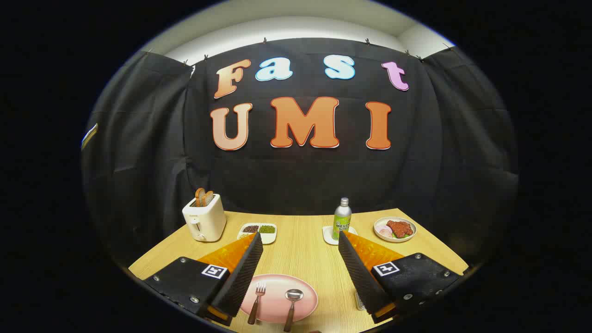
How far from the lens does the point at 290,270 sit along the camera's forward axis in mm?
365

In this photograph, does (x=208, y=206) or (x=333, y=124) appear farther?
(x=333, y=124)

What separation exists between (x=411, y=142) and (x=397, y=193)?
14.39 inches

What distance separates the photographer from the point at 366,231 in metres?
0.552

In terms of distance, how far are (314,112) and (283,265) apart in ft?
2.508

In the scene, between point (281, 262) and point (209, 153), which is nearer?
point (281, 262)

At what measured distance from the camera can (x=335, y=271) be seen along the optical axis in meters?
0.347

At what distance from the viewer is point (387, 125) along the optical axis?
0.689 m

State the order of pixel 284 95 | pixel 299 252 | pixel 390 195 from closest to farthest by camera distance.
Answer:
pixel 299 252 < pixel 284 95 < pixel 390 195

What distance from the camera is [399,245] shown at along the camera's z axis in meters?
0.409

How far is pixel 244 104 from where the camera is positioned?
725 mm

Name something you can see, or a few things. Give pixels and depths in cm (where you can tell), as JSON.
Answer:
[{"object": "green-labelled bottle", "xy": [342, 220], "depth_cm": 47.8}, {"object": "fork", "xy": [257, 302]}, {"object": "cream toaster", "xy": [204, 218], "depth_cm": 43.2}, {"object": "pink plate", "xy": [278, 303]}, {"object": "white coaster", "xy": [329, 234], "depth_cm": 55.4}, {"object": "white divided dish", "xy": [268, 237], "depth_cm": 52.8}]

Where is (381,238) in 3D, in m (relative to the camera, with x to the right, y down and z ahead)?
(0.323, 0.297, 0.477)

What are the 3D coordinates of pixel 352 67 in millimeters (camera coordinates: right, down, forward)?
(304, -691, 617)

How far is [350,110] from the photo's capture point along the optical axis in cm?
69.1

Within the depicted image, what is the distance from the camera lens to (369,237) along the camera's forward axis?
50.9 centimetres

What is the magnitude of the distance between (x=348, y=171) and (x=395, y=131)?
38.4 cm

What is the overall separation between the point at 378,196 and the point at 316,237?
48.5cm
